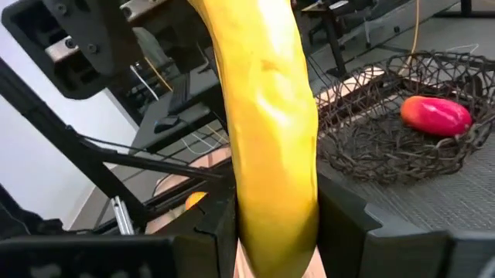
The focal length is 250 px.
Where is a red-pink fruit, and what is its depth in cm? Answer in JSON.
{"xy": [435, 115], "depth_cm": 41.2}
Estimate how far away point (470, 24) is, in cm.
239.0
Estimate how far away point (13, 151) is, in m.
2.351
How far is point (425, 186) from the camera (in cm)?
38.2
